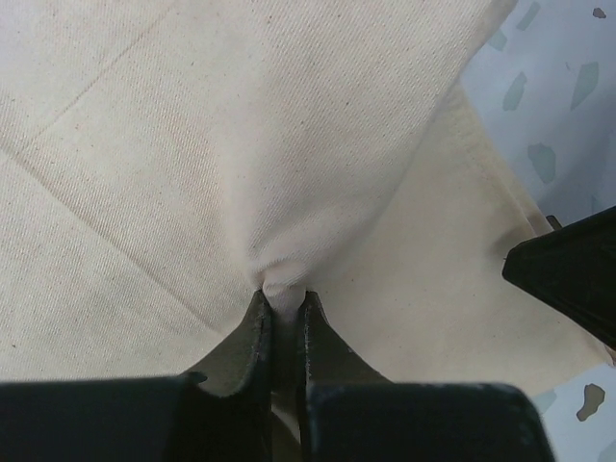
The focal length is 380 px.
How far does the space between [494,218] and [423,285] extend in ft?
0.132

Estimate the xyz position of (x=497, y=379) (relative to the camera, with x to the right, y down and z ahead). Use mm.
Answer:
(83, 66, 169)

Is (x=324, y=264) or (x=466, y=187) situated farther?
(x=466, y=187)

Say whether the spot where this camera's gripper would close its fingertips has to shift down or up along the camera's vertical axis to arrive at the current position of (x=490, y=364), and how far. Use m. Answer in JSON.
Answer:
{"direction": "down", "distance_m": 0.035}

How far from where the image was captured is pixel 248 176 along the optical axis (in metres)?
0.128

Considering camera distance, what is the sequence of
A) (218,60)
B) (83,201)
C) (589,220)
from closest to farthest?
(589,220), (218,60), (83,201)

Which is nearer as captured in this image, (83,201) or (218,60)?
(218,60)

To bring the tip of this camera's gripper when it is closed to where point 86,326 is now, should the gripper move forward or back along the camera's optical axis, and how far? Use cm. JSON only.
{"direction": "forward", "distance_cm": 1.9}

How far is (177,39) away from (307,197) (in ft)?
0.259

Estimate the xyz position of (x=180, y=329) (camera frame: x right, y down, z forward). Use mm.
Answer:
(-60, 42, 166)

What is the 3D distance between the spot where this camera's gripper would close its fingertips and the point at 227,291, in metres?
0.031

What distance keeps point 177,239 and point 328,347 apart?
0.305 ft

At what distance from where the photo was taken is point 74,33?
0.473 ft

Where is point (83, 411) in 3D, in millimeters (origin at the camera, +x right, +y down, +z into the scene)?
(-20, 15, 31)

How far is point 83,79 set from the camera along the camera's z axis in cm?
14.6

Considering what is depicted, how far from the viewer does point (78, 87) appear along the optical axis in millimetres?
147

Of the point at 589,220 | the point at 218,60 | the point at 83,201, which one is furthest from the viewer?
the point at 83,201

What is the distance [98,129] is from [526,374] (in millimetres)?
213

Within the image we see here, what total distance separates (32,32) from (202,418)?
17.7 centimetres

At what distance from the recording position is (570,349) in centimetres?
16.7

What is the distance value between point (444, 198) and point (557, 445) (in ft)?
0.440

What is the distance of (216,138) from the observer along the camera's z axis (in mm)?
142

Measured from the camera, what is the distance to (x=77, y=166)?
15.1cm

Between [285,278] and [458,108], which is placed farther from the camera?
[458,108]

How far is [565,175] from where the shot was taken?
0.499 feet

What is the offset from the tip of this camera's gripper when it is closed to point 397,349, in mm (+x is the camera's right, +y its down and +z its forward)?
(45, 26, 16)

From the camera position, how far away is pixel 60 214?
0.156 metres
